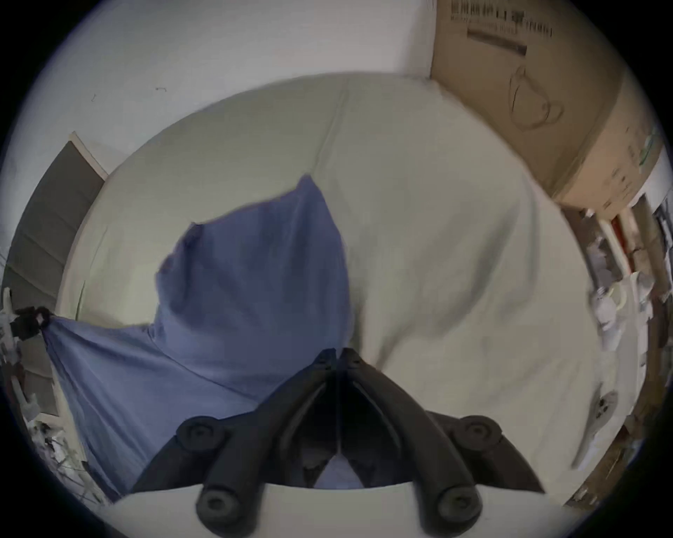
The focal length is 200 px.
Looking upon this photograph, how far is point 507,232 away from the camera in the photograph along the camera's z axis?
16.6 cm

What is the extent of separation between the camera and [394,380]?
12.7 centimetres

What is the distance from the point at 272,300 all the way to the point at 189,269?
107 millimetres

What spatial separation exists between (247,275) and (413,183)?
192 millimetres

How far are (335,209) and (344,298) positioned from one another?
0.285 feet

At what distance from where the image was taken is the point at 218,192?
213 mm

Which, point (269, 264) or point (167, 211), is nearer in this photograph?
point (269, 264)

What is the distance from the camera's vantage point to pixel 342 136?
0.236 meters

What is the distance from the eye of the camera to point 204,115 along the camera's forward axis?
382 mm

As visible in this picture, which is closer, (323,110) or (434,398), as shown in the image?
(434,398)

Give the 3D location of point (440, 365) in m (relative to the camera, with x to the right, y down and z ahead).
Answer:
(0.080, 0.073, 0.128)

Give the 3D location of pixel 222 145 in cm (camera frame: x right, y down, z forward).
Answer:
(-19.8, -21.5, 26.6)

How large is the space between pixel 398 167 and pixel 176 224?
286 mm

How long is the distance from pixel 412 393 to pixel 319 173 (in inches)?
9.06

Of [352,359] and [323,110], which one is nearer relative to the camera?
[352,359]

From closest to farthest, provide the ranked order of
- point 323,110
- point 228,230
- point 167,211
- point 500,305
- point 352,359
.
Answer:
point 352,359 < point 500,305 < point 228,230 < point 167,211 < point 323,110

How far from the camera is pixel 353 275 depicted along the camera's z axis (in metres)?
0.159

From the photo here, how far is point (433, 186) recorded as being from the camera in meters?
0.191

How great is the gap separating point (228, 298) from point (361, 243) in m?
0.127

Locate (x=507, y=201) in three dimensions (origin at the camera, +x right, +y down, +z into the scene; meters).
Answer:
(0.218, -0.087, 0.183)

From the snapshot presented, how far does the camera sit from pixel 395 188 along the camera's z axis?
192 millimetres

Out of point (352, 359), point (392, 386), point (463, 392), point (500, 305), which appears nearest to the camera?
point (392, 386)

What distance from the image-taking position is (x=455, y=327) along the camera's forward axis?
13.7 centimetres
